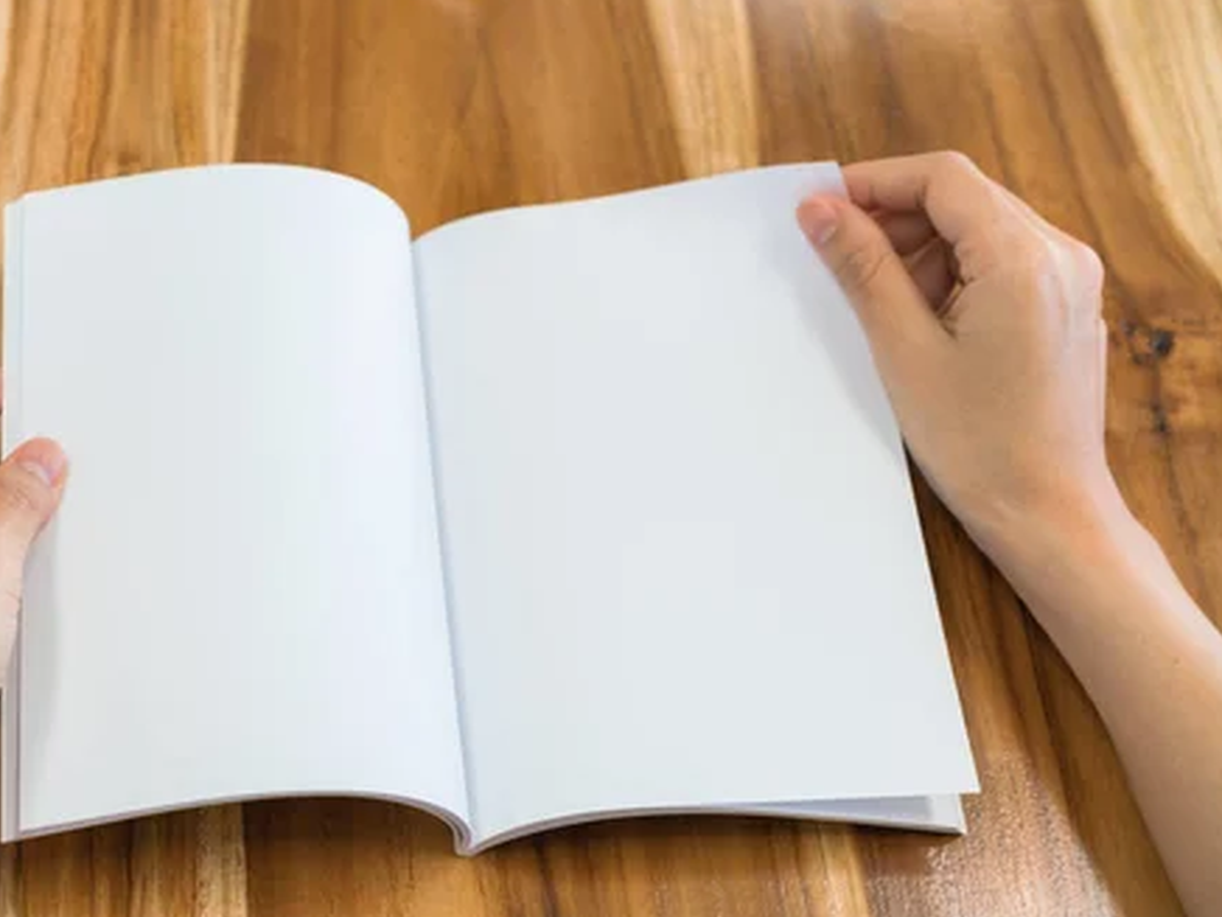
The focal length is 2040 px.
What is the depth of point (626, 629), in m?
0.62
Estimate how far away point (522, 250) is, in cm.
66.9
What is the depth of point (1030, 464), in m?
0.63
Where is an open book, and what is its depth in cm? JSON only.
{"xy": [466, 511], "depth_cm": 63.9}
